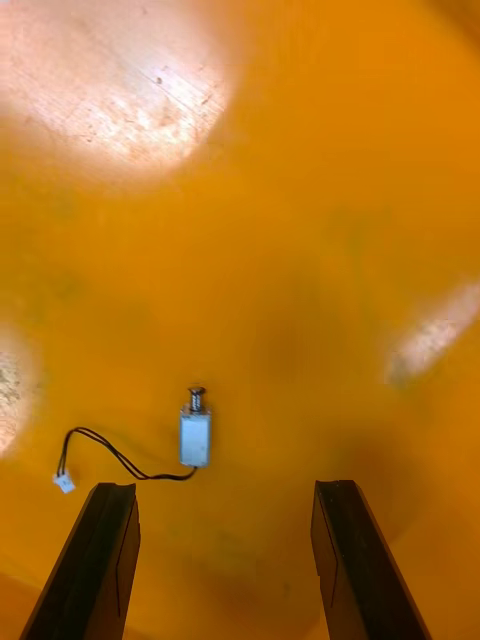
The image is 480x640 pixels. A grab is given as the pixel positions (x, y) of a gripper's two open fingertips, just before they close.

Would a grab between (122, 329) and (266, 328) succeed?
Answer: No

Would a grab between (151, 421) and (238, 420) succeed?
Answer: Yes

